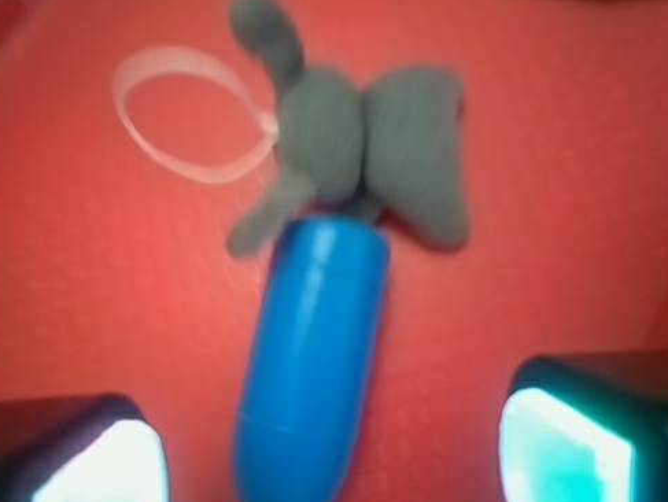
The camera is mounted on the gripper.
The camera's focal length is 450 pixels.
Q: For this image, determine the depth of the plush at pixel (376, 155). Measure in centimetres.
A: 11.9
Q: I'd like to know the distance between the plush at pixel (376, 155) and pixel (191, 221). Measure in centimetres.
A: 7.0
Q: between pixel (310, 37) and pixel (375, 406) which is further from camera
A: pixel (310, 37)
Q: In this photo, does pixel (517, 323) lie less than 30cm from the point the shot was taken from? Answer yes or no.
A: yes
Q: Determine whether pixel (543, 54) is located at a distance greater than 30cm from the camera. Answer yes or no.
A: no
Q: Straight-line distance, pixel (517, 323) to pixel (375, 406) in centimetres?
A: 5.1
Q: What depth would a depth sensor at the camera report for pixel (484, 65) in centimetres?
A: 15.7
